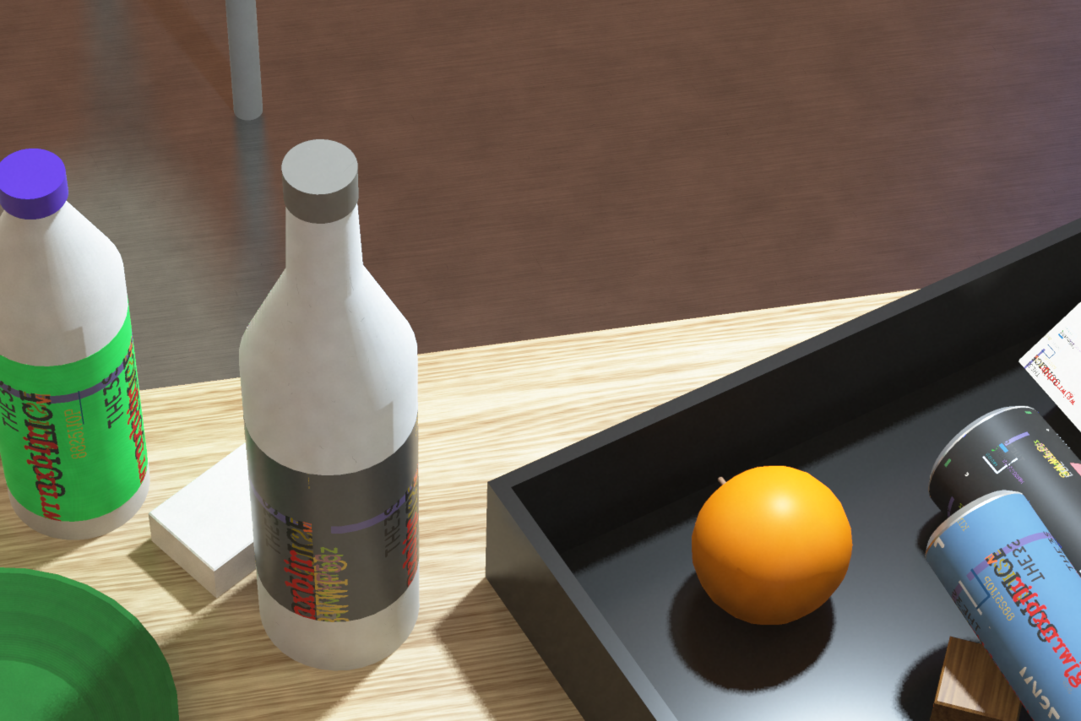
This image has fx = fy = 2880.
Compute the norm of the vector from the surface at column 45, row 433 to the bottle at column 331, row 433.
Around 18 centimetres.
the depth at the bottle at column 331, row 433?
Around 121 centimetres.
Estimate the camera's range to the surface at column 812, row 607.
Around 134 centimetres.
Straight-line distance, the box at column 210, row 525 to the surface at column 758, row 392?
Approximately 27 centimetres.
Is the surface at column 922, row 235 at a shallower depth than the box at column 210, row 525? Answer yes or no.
No
